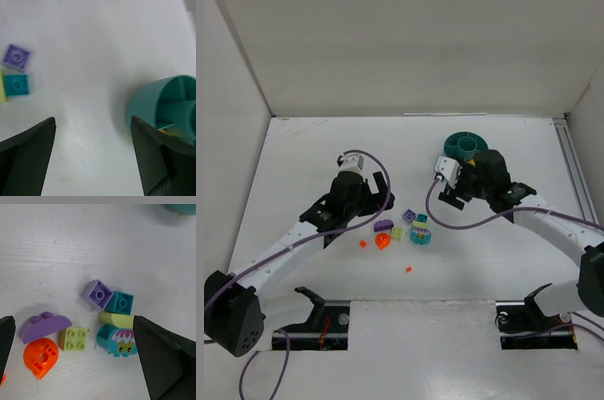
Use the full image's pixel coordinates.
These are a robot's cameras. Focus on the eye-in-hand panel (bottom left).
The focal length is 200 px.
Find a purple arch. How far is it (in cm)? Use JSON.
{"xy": [44, 327], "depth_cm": 24.0}
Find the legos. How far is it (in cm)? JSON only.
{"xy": [78, 338], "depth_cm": 27.1}
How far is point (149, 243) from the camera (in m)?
0.345
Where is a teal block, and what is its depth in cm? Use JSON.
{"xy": [117, 342], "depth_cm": 28.4}
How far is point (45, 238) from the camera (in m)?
0.268
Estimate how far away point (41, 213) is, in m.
0.265
